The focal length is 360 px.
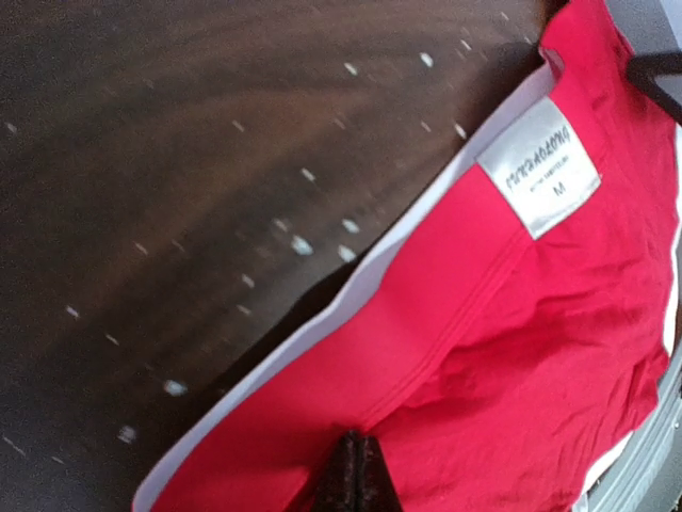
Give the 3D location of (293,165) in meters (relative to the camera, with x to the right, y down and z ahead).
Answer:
(-0.014, -0.024, 0.085)

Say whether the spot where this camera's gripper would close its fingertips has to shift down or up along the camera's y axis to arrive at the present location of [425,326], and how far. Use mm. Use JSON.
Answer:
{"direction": "up", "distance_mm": 35}

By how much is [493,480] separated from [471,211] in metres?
0.111

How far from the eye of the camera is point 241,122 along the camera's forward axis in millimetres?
79

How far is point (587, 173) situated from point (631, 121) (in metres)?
0.089

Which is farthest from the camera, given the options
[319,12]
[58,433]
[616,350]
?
[616,350]

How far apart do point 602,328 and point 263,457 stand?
156 mm

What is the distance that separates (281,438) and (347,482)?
2.3 cm

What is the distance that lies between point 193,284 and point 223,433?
3.8 centimetres

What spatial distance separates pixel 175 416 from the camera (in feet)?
0.248

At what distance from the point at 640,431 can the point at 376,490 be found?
11.13 inches

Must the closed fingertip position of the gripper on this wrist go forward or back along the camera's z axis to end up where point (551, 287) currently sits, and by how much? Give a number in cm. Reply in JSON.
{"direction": "forward", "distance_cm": 3.0}

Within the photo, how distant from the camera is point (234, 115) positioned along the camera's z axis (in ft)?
0.256

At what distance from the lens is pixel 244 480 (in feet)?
0.265

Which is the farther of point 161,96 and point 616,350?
point 616,350

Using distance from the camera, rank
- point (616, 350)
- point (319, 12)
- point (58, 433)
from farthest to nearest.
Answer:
point (616, 350) > point (319, 12) > point (58, 433)

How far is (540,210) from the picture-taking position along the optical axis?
0.112 m

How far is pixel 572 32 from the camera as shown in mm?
129

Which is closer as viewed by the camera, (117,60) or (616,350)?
(117,60)

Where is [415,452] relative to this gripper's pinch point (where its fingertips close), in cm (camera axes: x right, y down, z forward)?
(1.9, 0.7, 0.9)

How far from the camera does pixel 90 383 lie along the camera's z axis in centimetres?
6.7

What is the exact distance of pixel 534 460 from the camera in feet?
0.450

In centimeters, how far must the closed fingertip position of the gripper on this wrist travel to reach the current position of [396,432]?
1.4

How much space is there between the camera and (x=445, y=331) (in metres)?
0.102

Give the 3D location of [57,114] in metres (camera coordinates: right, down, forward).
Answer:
(-0.069, -0.036, 0.060)

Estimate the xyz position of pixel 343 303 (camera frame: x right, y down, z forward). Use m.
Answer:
(-0.002, 0.010, 0.092)

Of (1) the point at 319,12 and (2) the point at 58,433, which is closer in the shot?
(2) the point at 58,433
